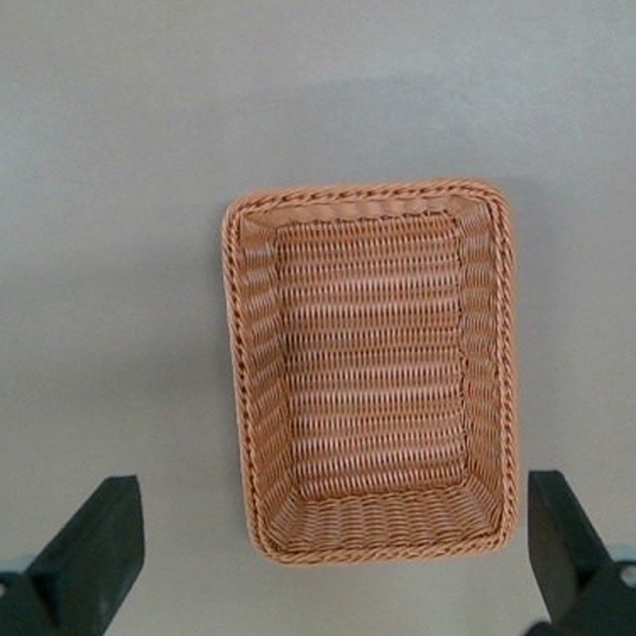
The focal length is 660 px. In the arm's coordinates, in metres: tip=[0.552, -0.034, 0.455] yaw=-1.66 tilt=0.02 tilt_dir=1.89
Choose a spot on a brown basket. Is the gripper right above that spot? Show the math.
Brown basket: pixel (369, 293)
Going straight down, the gripper lands at: (372, 251)
Error right in the image ≈ -0.003 m
Error up in the image ≈ -0.039 m
Image right, in the arm's axes = (cos(yaw), sin(yaw)) = (cos(-1.66), sin(-1.66)) = (-0.089, -0.996)
Image up, in the arm's axes = (-sin(yaw), cos(yaw)) = (0.996, -0.089)
Move = error right × image right + error up × image up = -0.003 × (-0.089, -0.996) + (-0.039) × (0.996, -0.089) = (-0.039, 0.006) m
New position = tip + move = (0.552, -0.034) + (-0.039, 0.006) = (0.513, -0.028) m
Length of the move = √((-0.039)² + 0.006²) = 0.039 m
Lined up (within 0.02 m)? 0.039 ≥ 0.02, so no
